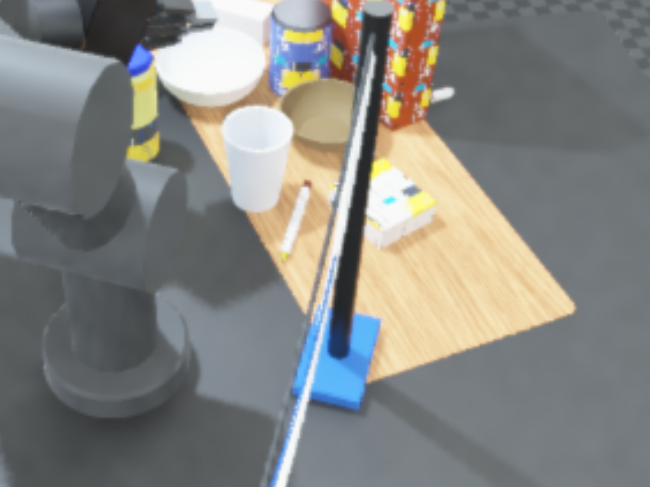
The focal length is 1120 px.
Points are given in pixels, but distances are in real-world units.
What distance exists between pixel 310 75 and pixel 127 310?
477 millimetres

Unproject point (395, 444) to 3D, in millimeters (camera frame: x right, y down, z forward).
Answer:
(64, 184, 1038)

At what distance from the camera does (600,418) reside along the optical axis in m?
1.07

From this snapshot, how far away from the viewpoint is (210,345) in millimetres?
1103

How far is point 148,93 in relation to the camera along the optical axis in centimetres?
121.3

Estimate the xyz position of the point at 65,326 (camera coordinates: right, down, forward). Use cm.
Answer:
(-24.8, 7.9, 106.2)

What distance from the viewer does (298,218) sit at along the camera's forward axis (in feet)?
4.00

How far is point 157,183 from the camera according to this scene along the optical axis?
898mm

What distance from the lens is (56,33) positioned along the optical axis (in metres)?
1.01

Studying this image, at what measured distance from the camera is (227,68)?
1.40m

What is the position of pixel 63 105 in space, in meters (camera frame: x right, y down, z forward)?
(-0.163, -0.086, 0.688)

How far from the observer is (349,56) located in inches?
53.61

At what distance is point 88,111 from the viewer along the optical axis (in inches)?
27.45
